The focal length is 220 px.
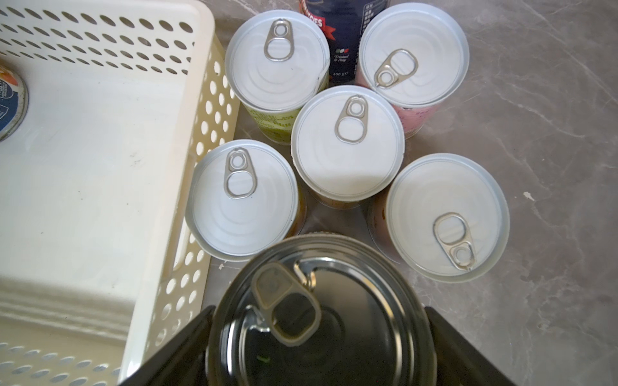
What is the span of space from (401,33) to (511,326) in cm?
23.6

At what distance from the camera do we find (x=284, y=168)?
5.57 inches

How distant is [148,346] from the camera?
0.115 m

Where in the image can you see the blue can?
(317, 301)

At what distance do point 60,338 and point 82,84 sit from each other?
0.227 meters

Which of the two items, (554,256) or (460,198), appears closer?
(460,198)

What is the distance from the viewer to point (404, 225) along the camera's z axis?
5.34 inches

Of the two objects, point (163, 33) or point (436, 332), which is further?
point (163, 33)

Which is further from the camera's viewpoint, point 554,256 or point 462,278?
point 554,256

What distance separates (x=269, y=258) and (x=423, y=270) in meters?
0.097

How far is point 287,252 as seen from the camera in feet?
0.282

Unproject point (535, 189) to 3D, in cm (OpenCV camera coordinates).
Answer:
(19.9, -0.4, 19.7)

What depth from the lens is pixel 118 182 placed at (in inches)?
8.28

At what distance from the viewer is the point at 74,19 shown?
0.166 meters

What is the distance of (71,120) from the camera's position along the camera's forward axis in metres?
0.220

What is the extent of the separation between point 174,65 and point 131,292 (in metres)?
0.196

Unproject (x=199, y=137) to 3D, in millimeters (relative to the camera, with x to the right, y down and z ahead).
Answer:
(-74, -34, 138)

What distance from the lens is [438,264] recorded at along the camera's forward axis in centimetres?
13.3
